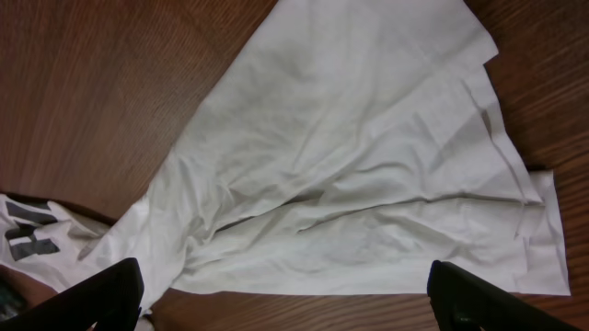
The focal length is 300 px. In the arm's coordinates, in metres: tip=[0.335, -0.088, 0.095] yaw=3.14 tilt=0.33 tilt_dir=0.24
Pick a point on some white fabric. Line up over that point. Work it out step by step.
White fabric: pixel (342, 176)
Where the gripper would land: (348, 141)
Error right in the picture ≈ -0.002 m
Error up in the picture ≈ -0.025 m
Picture right, in the arm's axes = (cos(yaw), sin(yaw)) = (cos(3.14), sin(3.14)) = (-1.000, 0.002)
Picture up, in the arm's axes = (-sin(yaw), cos(yaw)) = (-0.002, -1.000)
Move = error right × picture right + error up × picture up = -0.002 × (-1.000, 0.002) + (-0.025) × (-0.002, -1.000) = (0.002, 0.025) m
Goal = tip + move = (0.335, -0.088) + (0.002, 0.025) = (0.337, -0.063) m
Length of the move = √(0.002² + 0.025²) = 0.025 m
Lined up before moving (within 0.02 m)? 0.025 ≥ 0.02, so no
